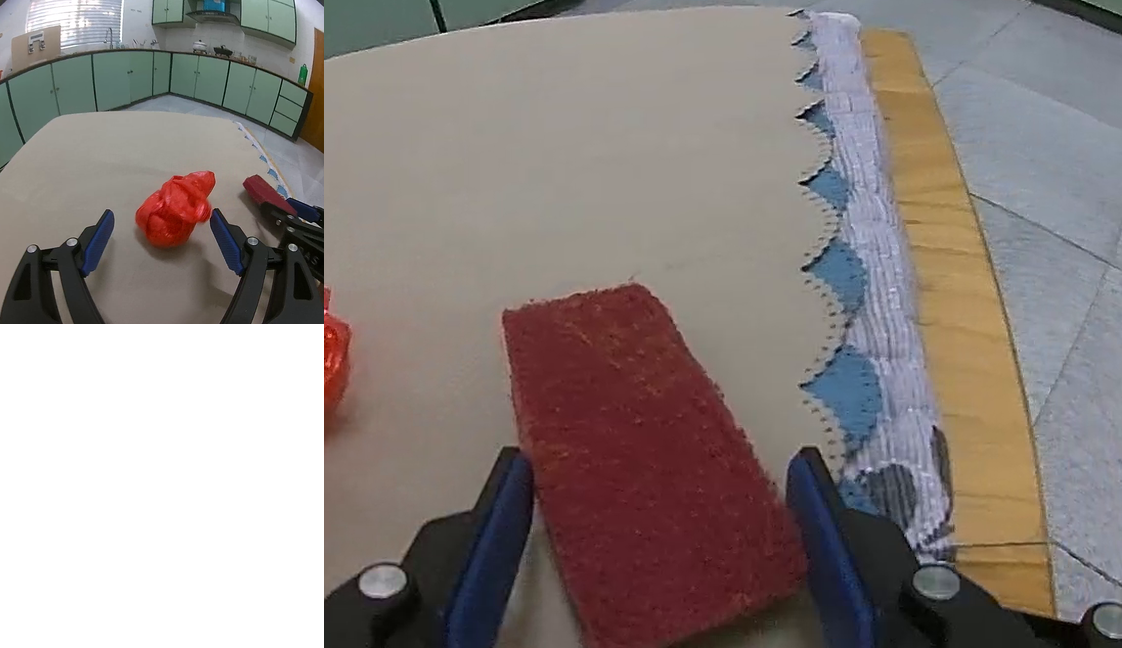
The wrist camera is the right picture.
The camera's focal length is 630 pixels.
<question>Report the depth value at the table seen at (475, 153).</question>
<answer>23 centimetres</answer>
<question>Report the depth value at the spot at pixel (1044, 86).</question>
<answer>122 centimetres</answer>
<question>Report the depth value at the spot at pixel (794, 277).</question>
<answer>17 centimetres</answer>
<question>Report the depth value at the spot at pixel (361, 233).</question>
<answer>20 centimetres</answer>
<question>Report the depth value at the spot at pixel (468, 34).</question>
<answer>32 centimetres</answer>
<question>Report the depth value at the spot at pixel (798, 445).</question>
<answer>14 centimetres</answer>
